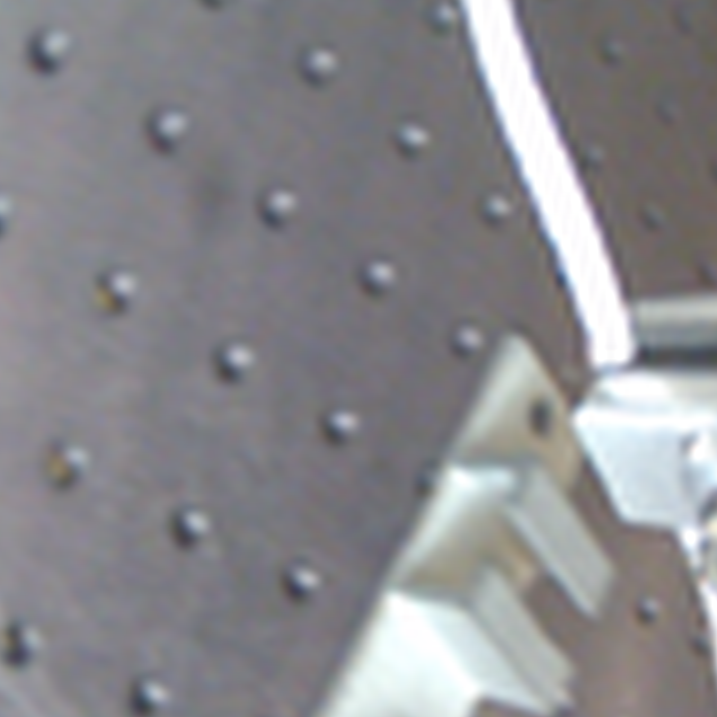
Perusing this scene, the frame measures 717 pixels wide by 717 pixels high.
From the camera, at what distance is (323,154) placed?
0.609 feet

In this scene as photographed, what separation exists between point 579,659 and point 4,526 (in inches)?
5.37

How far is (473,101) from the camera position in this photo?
0.21 m

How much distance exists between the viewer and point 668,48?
0.24m

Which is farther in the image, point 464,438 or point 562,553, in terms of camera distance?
point 464,438

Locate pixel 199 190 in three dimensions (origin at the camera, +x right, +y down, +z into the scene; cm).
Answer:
(-3.0, -2.4, 17.2)

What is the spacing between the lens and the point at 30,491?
6.00 inches

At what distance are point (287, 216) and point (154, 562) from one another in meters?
0.06

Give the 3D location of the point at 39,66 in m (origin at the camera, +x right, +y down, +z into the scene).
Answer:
(-0.057, -0.039, 0.156)

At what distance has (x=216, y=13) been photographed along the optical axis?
0.17 metres

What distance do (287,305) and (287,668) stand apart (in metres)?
0.05

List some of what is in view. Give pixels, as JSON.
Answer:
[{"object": "cable", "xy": [526, 119]}]

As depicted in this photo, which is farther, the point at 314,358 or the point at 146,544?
the point at 314,358

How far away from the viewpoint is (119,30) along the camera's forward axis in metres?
0.16

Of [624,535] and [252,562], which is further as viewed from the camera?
[624,535]

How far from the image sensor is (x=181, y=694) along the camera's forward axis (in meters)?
0.16

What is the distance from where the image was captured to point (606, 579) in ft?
0.61

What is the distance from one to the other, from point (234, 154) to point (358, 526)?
6.0 centimetres
